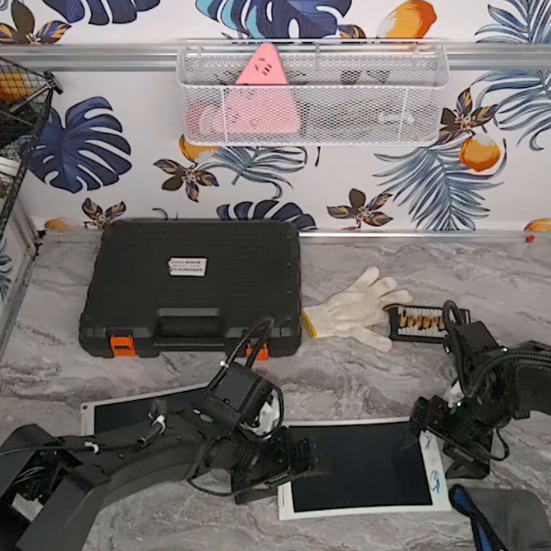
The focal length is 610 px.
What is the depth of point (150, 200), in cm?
122.8
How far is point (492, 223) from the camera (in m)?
1.269
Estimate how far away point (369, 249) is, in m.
1.233
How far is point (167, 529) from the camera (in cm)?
88.0
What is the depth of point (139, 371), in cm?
104.7
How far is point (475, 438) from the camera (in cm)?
82.2
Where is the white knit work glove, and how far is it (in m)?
(359, 310), 1.121 m
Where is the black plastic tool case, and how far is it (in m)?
(196, 286), 1.072 m
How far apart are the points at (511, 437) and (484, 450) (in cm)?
14.2
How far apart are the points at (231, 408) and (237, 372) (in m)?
0.048
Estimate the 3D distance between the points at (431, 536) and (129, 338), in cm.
55.6
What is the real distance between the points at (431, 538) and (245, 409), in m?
0.346
